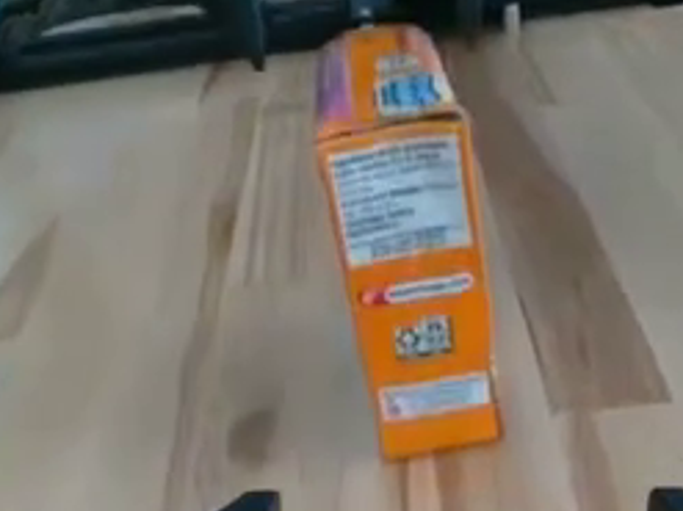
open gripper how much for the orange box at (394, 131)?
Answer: 40 millimeters
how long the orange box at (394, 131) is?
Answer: 138 millimeters
